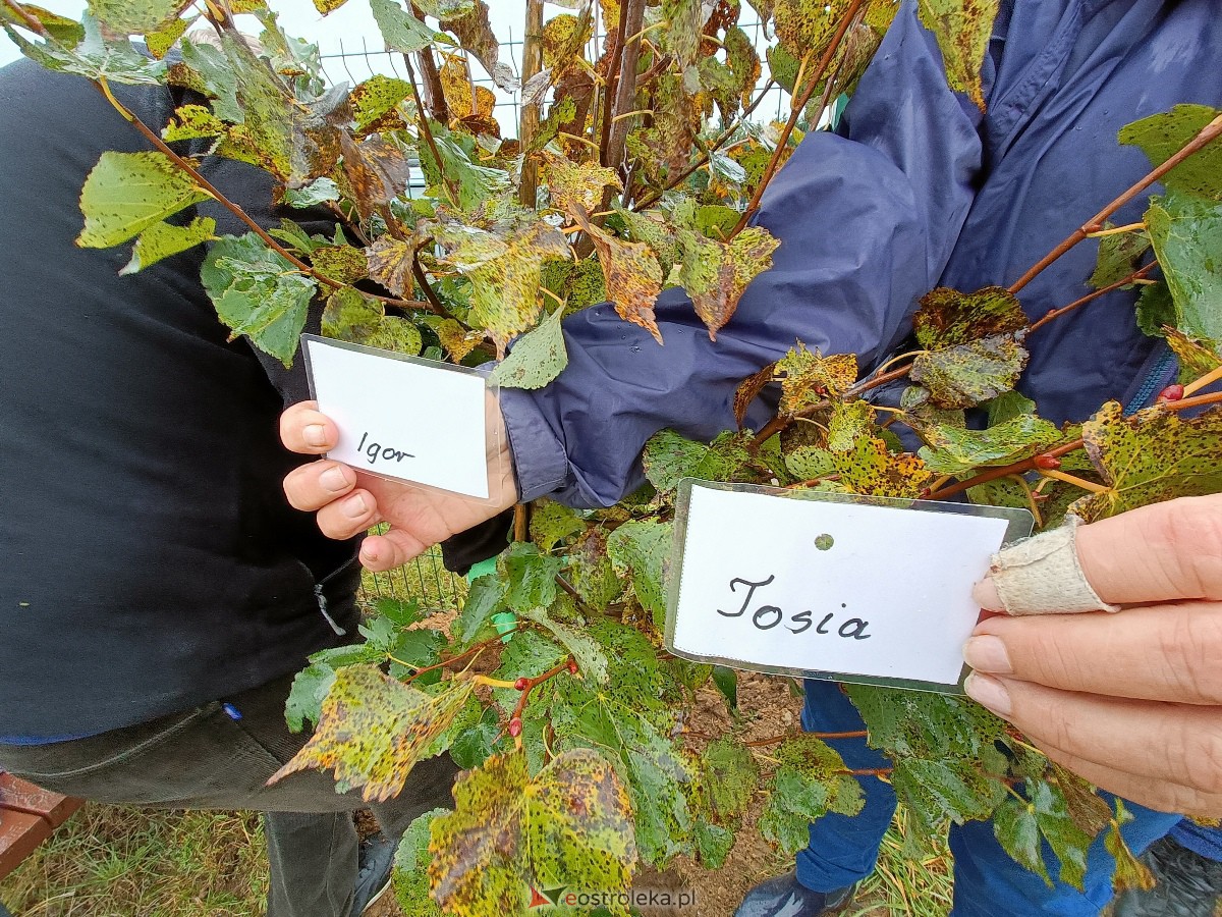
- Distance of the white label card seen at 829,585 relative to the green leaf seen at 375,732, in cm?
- About 14.4 cm.
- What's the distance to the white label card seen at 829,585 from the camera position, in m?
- About 0.244 m.
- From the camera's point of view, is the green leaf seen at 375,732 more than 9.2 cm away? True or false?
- True.
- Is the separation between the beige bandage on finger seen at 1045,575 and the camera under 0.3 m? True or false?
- True.
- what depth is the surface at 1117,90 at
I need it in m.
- About 0.284 m.
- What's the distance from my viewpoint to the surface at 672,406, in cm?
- About 28.7 cm.
